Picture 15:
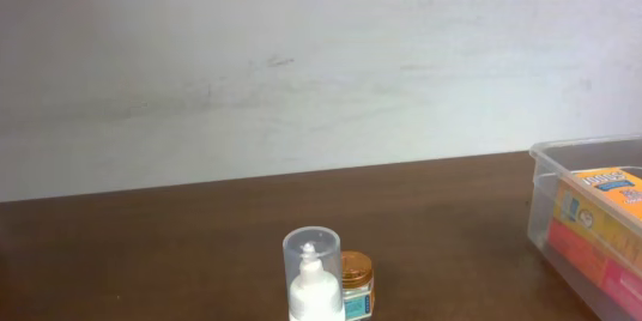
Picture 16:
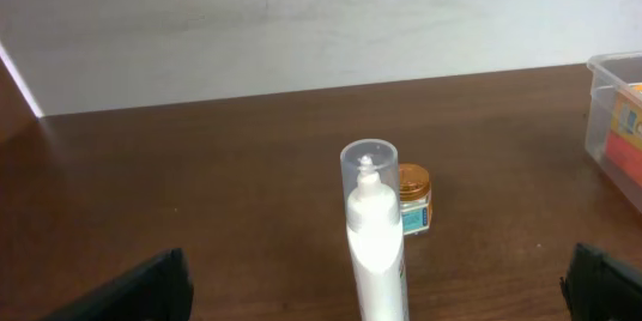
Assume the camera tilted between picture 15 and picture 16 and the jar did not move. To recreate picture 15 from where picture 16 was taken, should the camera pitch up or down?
up

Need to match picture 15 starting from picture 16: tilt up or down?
up

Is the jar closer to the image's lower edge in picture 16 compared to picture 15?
no

